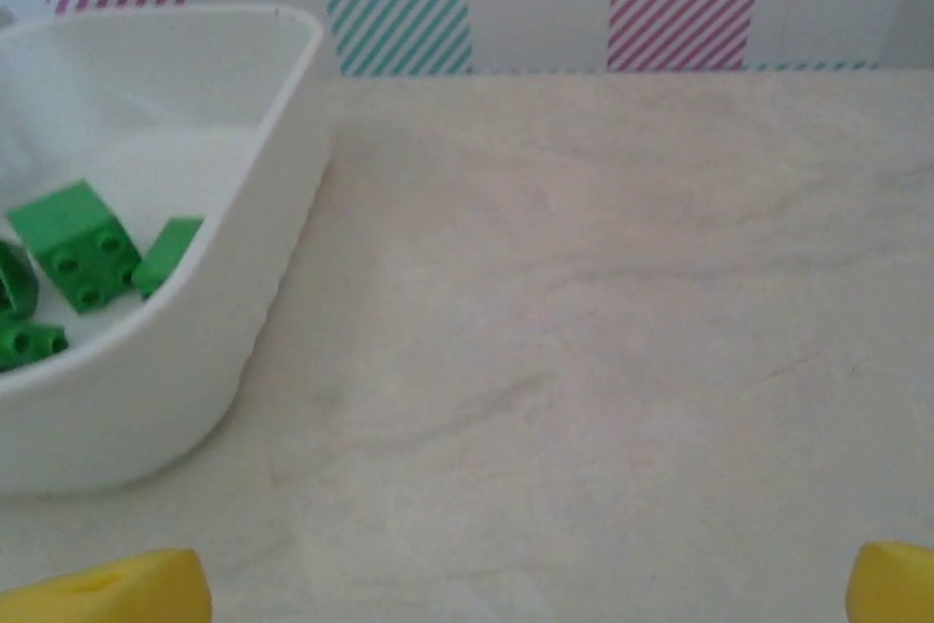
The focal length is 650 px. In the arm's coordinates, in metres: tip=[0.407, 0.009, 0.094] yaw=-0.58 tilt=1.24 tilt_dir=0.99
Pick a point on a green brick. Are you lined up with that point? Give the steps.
Green brick: pixel (68, 228)
Going straight down, the gripper lands: below the image
Offset right in the image ≈ -0.171 m
Offset up in the image ≈ 0.158 m
Image right, in the arm's axes = (cos(yaw), sin(yaw)) = (cos(-0.58), sin(-0.58)) = (0.836, -0.548)
Image up, in the arm's axes = (-sin(yaw), cos(yaw)) = (0.548, 0.836)
Move = offset right × image right + offset up × image up = -0.171 × (0.836, -0.548) + 0.158 × (0.548, 0.836) = (-0.056, 0.226) m
Target = tip + move = (0.407, 0.009) + (-0.056, 0.226) = (0.351, 0.235) m
Length of the move = √((-0.056)² + 0.226²) = 0.233 m
Lined up (within 0.02 m)? 0.233 ≥ 0.02, so no
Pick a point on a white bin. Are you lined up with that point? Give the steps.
White bin: pixel (187, 110)
Going straight down, the gripper lands: below the image
Offset right in the image ≈ -0.175 m
Offset up in the image ≈ 0.280 m
Image right, in the arm's axes = (cos(yaw), sin(yaw)) = (cos(-0.58), sin(-0.58)) = (0.836, -0.548)
Image up, in the arm's axes = (-sin(yaw), cos(yaw)) = (0.548, 0.836)
Move = offset right × image right + offset up × image up = -0.175 × (0.836, -0.548) + 0.280 × (0.548, 0.836) = (0.007, 0.330) m
Target = tip + move = (0.407, 0.009) + (0.007, 0.330) = (0.414, 0.339) m
Length of the move = √(0.007² + 0.330²) = 0.330 m
Lined up (within 0.02 m)? 0.330 ≥ 0.02, so no
